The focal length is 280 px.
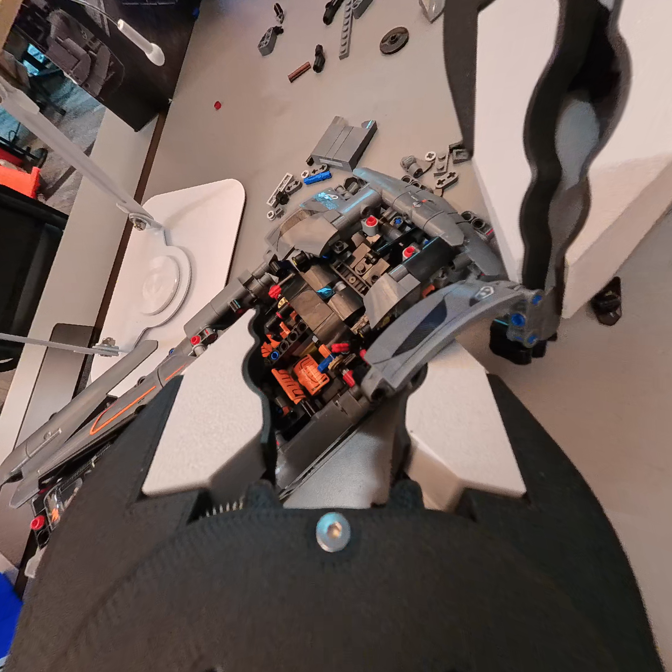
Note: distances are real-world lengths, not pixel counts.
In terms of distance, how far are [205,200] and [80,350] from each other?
17.9cm

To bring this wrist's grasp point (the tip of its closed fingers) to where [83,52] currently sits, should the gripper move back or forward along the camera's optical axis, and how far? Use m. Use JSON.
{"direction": "forward", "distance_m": 0.157}

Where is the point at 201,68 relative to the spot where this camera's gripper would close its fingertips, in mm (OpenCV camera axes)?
(-171, -323, 205)

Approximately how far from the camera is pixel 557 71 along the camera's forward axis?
0.275 feet

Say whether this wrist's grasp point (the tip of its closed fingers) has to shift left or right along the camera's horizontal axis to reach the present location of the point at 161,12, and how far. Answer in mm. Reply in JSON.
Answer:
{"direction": "left", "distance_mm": 218}

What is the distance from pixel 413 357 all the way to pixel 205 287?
228mm

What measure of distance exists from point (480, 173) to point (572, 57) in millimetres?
35

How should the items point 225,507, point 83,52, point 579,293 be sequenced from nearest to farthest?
1. point 225,507
2. point 579,293
3. point 83,52

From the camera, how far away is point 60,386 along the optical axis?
33.0 centimetres

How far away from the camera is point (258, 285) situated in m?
0.18

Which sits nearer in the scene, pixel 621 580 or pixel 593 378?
pixel 621 580

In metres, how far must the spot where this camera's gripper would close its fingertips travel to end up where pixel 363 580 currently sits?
0.12

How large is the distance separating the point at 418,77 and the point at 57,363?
1.589 feet

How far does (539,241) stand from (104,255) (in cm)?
45.1

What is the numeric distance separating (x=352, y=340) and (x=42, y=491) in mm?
167

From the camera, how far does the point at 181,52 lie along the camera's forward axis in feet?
1.24

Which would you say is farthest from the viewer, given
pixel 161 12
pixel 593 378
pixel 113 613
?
pixel 161 12

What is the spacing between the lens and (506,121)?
0.09 m

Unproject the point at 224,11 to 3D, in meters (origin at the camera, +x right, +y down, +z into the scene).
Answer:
(-0.144, -0.419, 0.364)

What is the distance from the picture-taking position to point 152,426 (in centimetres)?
7.2

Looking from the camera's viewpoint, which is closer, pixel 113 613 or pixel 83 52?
pixel 113 613

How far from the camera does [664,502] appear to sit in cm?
11.9

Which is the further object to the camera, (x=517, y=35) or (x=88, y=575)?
(x=517, y=35)

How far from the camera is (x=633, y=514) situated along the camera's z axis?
0.400 feet

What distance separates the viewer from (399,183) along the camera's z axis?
0.17 metres

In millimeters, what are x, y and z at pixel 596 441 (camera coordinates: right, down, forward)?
(122, 50, 132)

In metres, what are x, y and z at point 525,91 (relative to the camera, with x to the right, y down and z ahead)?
(0.059, -0.076, 0.088)
